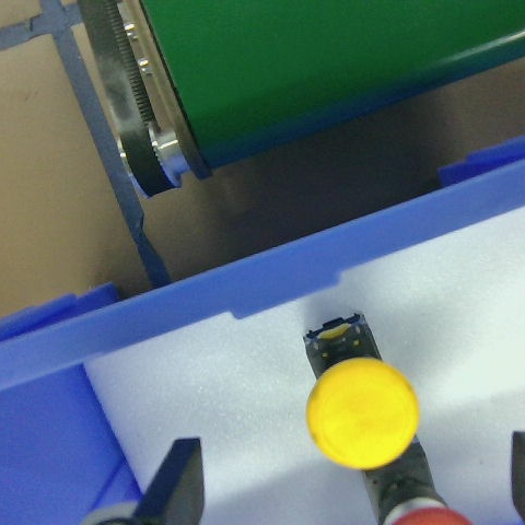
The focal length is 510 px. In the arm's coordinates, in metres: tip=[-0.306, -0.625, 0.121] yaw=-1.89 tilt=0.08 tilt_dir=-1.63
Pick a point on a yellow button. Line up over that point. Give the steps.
Yellow button: pixel (362, 409)
Going straight down, the gripper lands at: (351, 438)
Error right in the picture ≈ 0.004 m
Error up in the picture ≈ 0.010 m
Picture right, in the arm's axes = (cos(yaw), sin(yaw)) = (cos(-1.89), sin(-1.89)) = (-0.314, -0.949)
Picture up, in the arm's axes = (-sin(yaw), cos(yaw)) = (0.949, -0.314)
Move = error right · picture right + error up · picture up = 0.004 · (-0.314, -0.949) + 0.010 · (0.949, -0.314) = (0.008, -0.007) m
Goal = tip + move = (-0.306, -0.625) + (0.008, -0.007) = (-0.298, -0.632) m
Length of the move = √(0.008² + (-0.007)²) = 0.011 m
Already lined up (within 0.02 m)? 0.011 < 0.02, so yes
